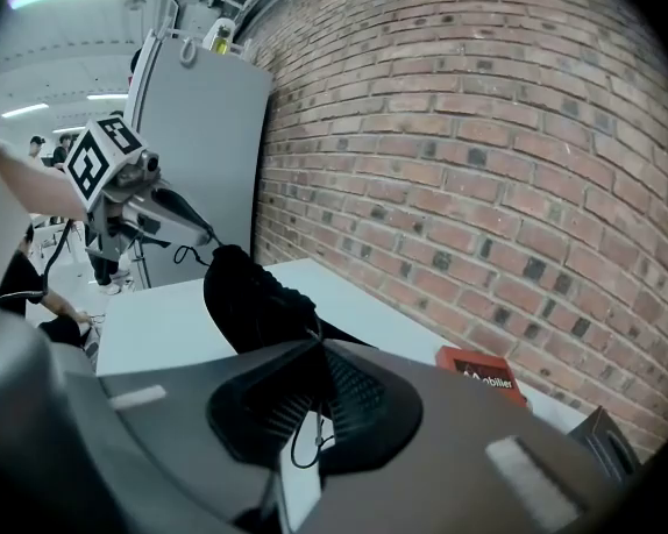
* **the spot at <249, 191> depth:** 70.5 cm
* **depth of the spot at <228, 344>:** 25.5 cm
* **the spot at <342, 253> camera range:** 55.1 cm
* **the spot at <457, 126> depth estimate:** 27.0 cm
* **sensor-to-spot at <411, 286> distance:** 42.8 cm
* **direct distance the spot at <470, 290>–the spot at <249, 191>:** 87.2 cm
